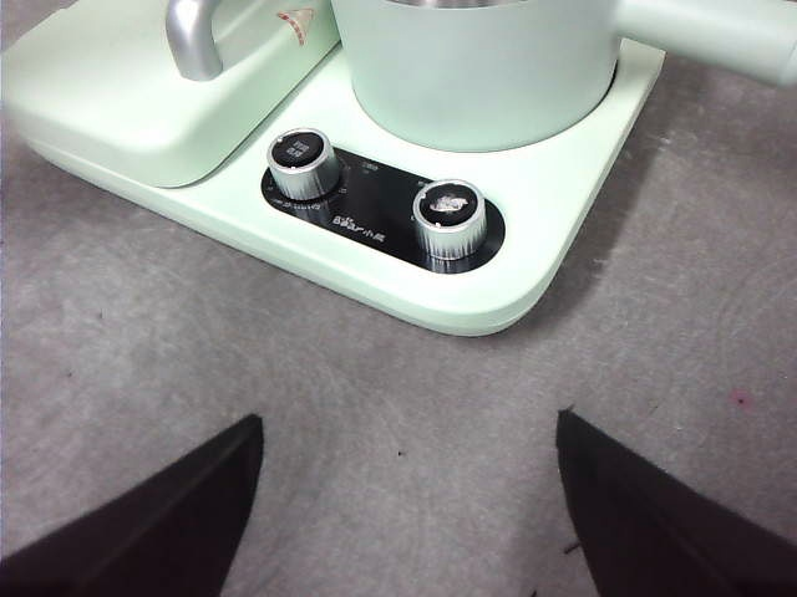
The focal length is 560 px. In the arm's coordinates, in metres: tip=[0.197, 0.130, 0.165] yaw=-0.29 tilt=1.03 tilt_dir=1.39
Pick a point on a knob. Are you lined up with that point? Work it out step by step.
Knob: at (303, 162)
Going straight down, the gripper lands at: (467, 573)
Error right in the picture ≈ -0.065 m
Error up in the picture ≈ 0.172 m
Picture right, in the arm's axes = (cos(yaw), sin(yaw)) = (cos(-0.29), sin(-0.29)) = (0.958, -0.286)
Picture up, in the arm's axes = (-sin(yaw), cos(yaw)) = (0.286, 0.958)
Move = error right · picture right + error up · picture up = -0.065 · (0.958, -0.286) + 0.172 · (0.286, 0.958) = (-0.013, 0.183) m
Target = tip + move = (0.197, 0.130) + (-0.013, 0.183) = (0.184, 0.313) m
Length of the move = √((-0.013)² + 0.183²) = 0.183 m
Lined up (within 0.02 m)? 0.183 ≥ 0.02, so no
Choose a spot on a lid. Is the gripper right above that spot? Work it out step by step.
Lid: at (95, 87)
Going straight down, the gripper lands at: (467, 573)
Error right in the picture ≈ -0.181 m
Error up in the picture ≈ 0.227 m
Picture right, in the arm's axes = (cos(yaw), sin(yaw)) = (cos(-0.29), sin(-0.29)) = (0.958, -0.286)
Picture up, in the arm's axes = (-sin(yaw), cos(yaw)) = (0.286, 0.958)
Move = error right · picture right + error up · picture up = -0.181 · (0.958, -0.286) + 0.227 · (0.286, 0.958) = (-0.108, 0.269) m
Target = tip + move = (0.197, 0.130) + (-0.108, 0.269) = (0.089, 0.399) m
Length of the move = √((-0.108)² + 0.269²) = 0.290 m
Lined up (within 0.02 m)? 0.290 ≥ 0.02, so no
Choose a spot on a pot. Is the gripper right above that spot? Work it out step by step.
Pot: at (457, 75)
Going straight down, the gripper lands at: (467, 573)
Error right in the picture ≈ 0.016 m
Error up in the picture ≈ 0.186 m
Picture right, in the arm's axes = (cos(yaw), sin(yaw)) = (cos(-0.29), sin(-0.29)) = (0.958, -0.286)
Picture up, in the arm's axes = (-sin(yaw), cos(yaw)) = (0.286, 0.958)
Move = error right · picture right + error up · picture up = 0.016 · (0.958, -0.286) + 0.186 · (0.286, 0.958) = (0.069, 0.174) m
Target = tip + move = (0.197, 0.130) + (0.069, 0.174) = (0.266, 0.304) m
Length of the move = √(0.069² + 0.174²) = 0.187 m
Lined up (within 0.02 m)? 0.187 ≥ 0.02, so no
